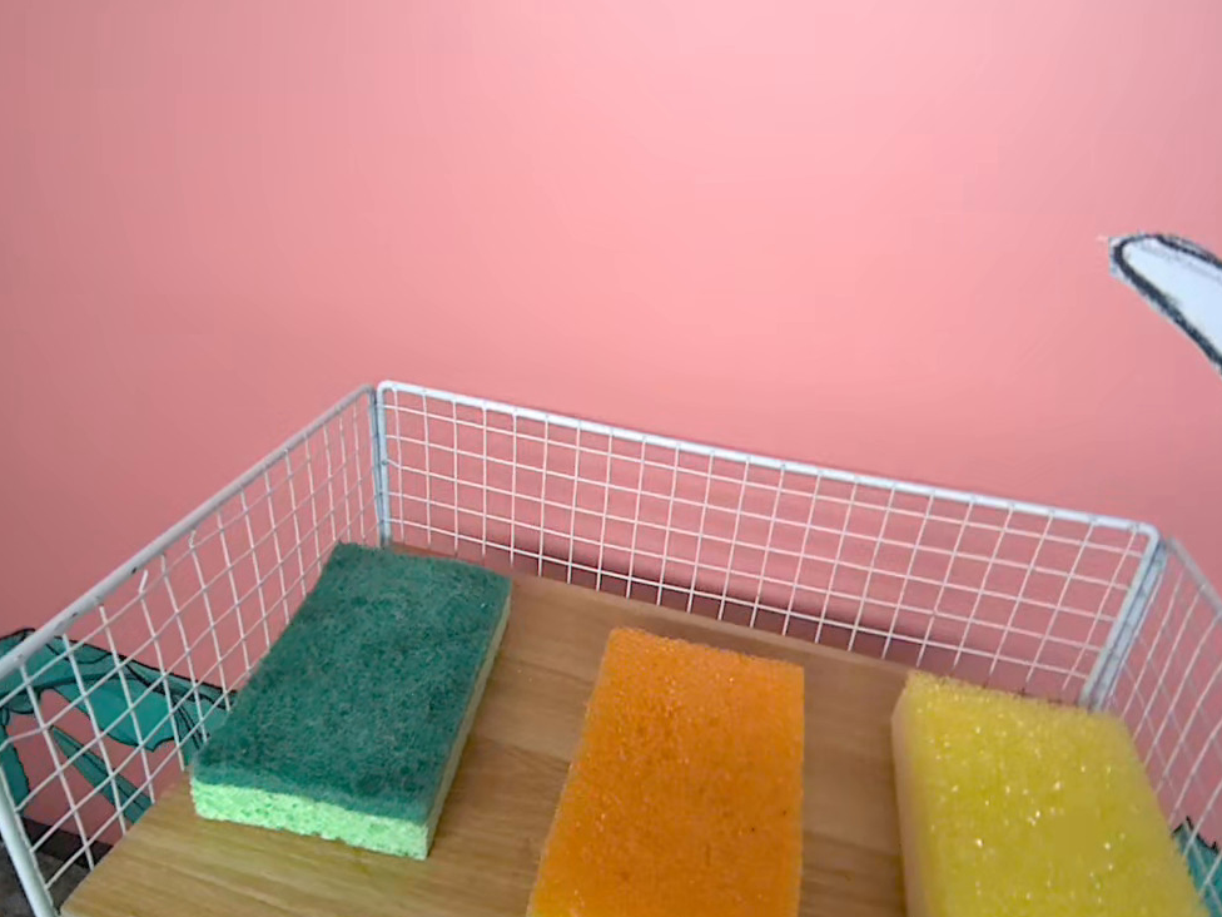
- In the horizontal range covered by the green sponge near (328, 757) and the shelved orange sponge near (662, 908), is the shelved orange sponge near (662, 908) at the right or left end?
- right
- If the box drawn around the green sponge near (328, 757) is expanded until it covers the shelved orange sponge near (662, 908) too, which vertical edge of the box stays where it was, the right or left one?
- left
